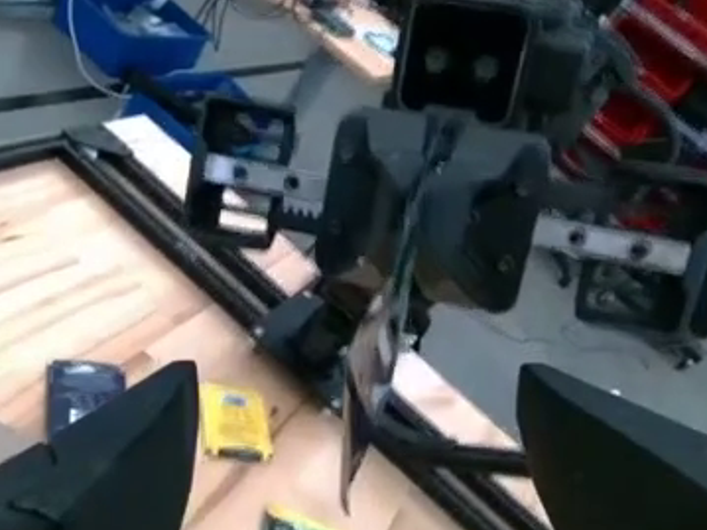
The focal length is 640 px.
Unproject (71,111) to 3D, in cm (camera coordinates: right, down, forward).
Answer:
(-105.5, -57.5, 232.2)

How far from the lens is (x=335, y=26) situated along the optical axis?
76.38 inches

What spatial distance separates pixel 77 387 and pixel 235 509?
0.539ft

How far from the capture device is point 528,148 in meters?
0.210

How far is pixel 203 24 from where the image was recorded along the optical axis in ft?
9.849

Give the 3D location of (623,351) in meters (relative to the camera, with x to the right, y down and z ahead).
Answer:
(1.440, 0.468, 3.519)

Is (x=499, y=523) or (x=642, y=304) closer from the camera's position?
(x=642, y=304)

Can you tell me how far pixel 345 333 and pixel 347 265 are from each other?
0.422m

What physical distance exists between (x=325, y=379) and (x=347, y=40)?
1.484 meters

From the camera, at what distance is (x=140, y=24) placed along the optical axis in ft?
9.136

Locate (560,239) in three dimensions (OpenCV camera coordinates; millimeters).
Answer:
(70, -9, 225)

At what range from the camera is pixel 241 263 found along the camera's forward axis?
722mm

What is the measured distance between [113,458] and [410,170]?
129 mm

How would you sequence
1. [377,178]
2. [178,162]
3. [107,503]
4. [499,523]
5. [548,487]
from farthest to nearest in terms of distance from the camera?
[178,162]
[499,523]
[377,178]
[548,487]
[107,503]

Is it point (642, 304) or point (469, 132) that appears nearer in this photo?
point (469, 132)

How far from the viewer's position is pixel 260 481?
54.7 centimetres

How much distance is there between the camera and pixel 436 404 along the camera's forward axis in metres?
0.757

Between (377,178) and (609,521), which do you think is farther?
(377,178)

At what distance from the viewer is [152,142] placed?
81.9 cm

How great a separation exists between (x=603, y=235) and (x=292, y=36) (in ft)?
13.353

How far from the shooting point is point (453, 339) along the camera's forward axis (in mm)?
2702

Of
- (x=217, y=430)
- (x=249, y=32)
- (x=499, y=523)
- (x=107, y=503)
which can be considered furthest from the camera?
(x=249, y=32)

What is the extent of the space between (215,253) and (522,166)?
1.800 ft
